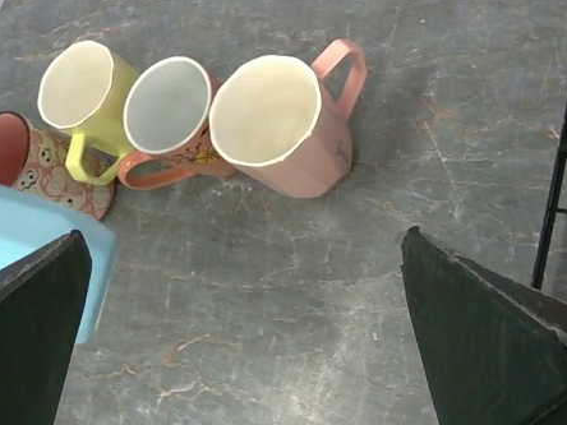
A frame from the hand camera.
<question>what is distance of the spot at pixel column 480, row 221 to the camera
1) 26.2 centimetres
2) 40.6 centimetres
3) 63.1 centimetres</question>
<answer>2</answer>
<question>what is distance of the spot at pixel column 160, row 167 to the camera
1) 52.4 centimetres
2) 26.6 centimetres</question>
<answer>1</answer>
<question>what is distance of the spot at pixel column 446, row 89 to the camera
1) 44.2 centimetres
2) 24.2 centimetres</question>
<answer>1</answer>
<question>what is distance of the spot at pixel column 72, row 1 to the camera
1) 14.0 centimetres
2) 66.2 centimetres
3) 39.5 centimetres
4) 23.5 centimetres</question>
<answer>2</answer>
